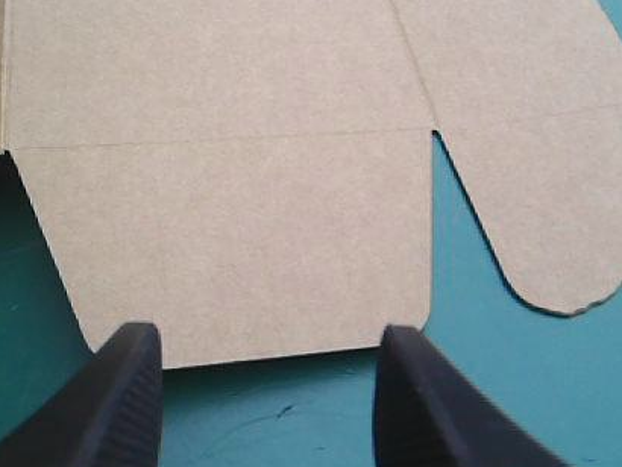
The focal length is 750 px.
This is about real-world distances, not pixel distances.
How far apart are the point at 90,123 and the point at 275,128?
8.1cm

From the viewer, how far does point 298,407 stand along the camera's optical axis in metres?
0.274

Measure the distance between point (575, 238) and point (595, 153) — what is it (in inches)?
1.80

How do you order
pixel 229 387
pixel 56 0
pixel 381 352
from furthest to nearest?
pixel 56 0
pixel 229 387
pixel 381 352

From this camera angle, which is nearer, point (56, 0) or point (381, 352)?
point (381, 352)

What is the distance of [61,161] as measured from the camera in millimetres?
303

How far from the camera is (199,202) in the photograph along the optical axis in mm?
302

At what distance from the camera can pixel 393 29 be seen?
0.367 meters

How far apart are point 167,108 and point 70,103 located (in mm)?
43

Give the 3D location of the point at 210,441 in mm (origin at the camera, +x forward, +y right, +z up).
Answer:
(266, -35, -73)

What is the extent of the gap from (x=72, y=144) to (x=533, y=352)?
0.200m

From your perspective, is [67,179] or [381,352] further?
[67,179]

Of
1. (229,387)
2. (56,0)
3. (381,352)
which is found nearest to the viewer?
(381,352)

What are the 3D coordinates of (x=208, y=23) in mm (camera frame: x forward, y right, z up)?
(366, -51, 105)

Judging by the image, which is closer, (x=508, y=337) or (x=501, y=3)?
(x=508, y=337)

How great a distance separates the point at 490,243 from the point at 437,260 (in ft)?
0.074

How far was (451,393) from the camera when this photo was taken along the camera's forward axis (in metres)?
0.099

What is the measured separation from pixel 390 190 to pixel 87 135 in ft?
0.431

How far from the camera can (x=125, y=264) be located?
0.279 metres

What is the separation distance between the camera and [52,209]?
286 mm

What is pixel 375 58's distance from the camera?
35.6 cm

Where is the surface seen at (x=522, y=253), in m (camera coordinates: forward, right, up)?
(0.305, 0.083, -0.008)

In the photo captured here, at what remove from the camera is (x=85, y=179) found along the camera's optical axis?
0.300 metres
